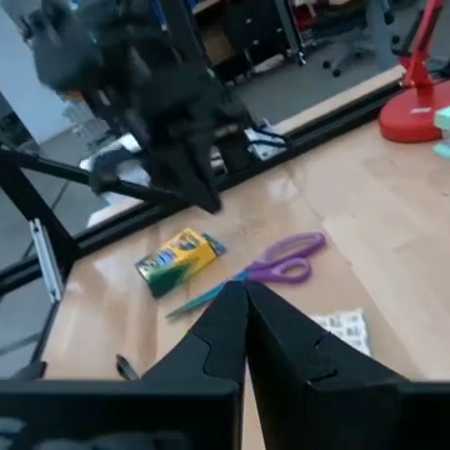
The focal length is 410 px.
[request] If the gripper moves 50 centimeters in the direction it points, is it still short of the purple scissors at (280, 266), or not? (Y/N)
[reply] N
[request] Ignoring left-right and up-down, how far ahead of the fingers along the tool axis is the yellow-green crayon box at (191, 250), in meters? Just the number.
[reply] 0.406
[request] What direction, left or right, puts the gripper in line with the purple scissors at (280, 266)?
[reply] right
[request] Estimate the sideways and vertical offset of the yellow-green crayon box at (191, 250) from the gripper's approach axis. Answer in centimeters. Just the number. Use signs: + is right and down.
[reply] [-2.8, 16.6]
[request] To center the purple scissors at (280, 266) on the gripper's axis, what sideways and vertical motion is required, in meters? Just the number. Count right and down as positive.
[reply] [0.078, 0.153]
